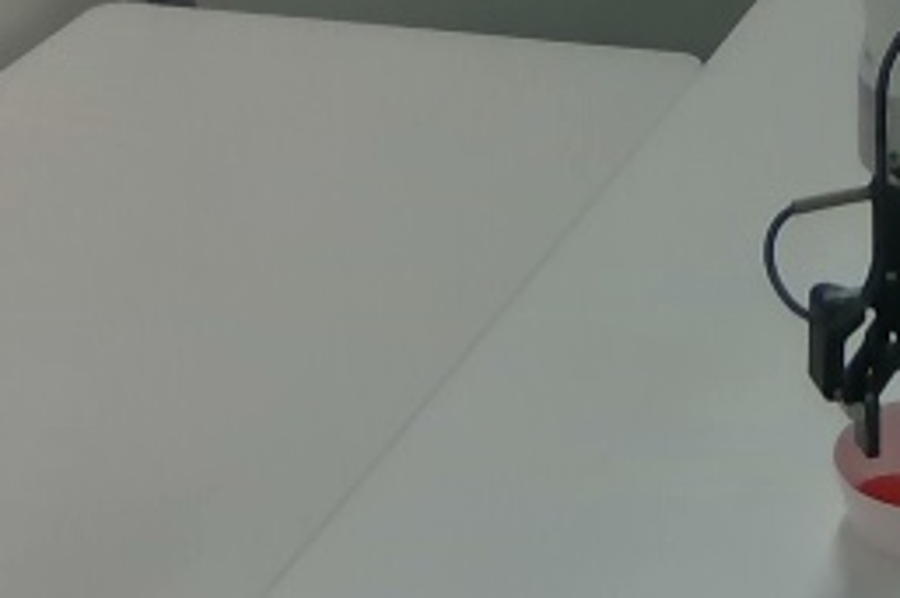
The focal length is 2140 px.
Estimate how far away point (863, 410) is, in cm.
115.0
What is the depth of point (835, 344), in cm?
111.4
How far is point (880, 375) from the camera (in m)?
1.134
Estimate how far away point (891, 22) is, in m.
1.010
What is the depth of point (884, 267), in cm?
110.0
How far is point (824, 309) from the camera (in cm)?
110.7
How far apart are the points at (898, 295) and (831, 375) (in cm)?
5.5
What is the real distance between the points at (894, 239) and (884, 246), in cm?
1.1
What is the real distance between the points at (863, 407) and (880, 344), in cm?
3.7
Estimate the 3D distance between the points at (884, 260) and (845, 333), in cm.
4.3
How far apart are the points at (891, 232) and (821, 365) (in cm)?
9.2
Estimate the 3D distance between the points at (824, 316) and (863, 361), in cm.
5.1
